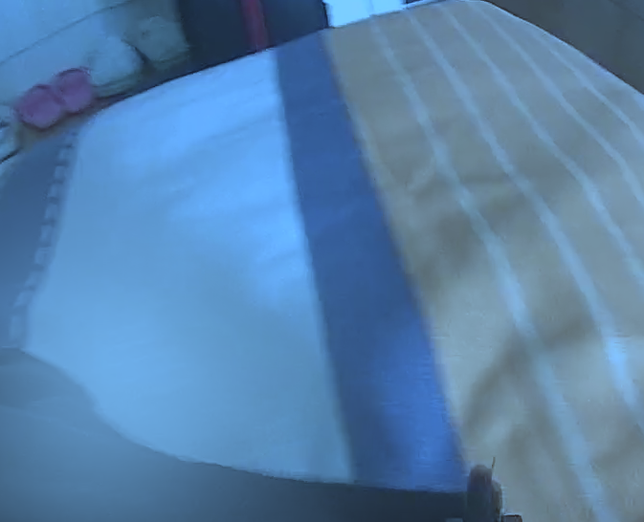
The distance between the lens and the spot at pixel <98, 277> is 31.1 cm.
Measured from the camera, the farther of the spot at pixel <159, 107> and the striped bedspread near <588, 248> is the spot at pixel <159, 107>.
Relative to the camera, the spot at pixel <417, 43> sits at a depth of 40.5 cm.
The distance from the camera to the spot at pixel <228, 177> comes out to 34.0 cm.
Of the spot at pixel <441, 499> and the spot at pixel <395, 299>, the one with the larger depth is the spot at pixel <395, 299>.
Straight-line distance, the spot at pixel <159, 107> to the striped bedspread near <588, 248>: 28.1 cm.
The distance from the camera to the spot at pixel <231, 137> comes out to 36.9 cm.
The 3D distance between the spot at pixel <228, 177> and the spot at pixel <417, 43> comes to 14.7 cm.
